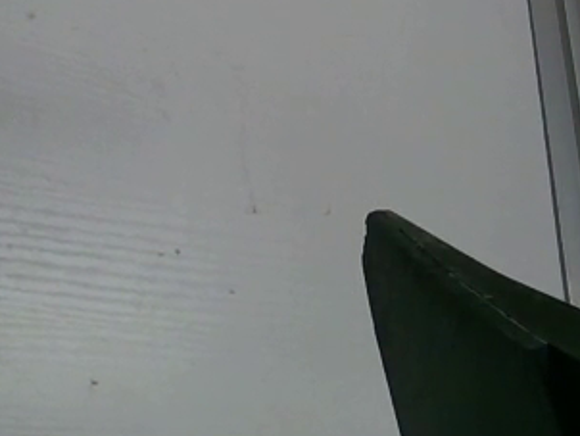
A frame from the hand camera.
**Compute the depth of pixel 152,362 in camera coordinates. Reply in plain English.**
Pixel 152,362 is at a depth of 28.9cm.

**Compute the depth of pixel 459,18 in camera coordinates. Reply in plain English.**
Pixel 459,18 is at a depth of 42.7cm.

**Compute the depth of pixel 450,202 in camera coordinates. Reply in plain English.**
Pixel 450,202 is at a depth of 38.9cm.

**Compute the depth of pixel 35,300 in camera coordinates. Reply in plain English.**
Pixel 35,300 is at a depth of 27.0cm.

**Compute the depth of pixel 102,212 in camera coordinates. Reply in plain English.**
Pixel 102,212 is at a depth of 29.2cm.

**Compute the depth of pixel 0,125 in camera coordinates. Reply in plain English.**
Pixel 0,125 is at a depth of 27.7cm.

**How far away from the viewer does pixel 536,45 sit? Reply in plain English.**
In camera coordinates, pixel 536,45 has a depth of 46.7cm.

